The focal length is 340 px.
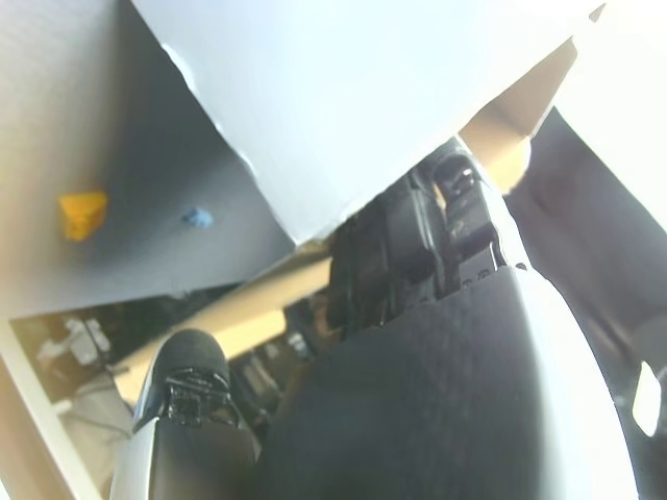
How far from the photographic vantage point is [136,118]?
236 mm

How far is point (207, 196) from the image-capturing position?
37.0cm

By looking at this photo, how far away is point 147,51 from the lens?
0.661 feet

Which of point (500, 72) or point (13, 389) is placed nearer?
point (500, 72)

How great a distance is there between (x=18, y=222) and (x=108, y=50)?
156 millimetres

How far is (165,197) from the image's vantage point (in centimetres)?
33.0

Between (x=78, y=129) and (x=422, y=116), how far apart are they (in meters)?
0.227

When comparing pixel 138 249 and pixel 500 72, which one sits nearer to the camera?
pixel 500 72

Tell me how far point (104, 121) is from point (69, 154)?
0.115ft

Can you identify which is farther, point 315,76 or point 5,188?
point 5,188

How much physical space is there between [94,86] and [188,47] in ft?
0.315

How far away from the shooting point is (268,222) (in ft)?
1.728

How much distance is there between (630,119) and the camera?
13.67 inches

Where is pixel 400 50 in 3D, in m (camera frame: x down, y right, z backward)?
(-0.077, 0.016, -0.122)

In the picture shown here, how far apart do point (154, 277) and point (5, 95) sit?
31.4 centimetres

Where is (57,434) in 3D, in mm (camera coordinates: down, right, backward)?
(266, -471, -527)

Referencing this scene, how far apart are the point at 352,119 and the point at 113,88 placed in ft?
0.581

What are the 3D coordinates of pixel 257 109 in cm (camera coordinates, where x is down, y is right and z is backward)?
(-6.4, -4.0, -14.1)

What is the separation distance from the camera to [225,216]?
0.429 m

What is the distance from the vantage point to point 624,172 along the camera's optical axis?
0.397 m

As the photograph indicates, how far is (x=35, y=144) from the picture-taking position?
208 millimetres

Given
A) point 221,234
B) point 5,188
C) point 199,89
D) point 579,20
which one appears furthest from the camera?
point 221,234

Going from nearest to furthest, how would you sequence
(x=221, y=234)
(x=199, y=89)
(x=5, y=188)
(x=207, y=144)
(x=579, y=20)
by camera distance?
(x=579, y=20)
(x=199, y=89)
(x=5, y=188)
(x=207, y=144)
(x=221, y=234)
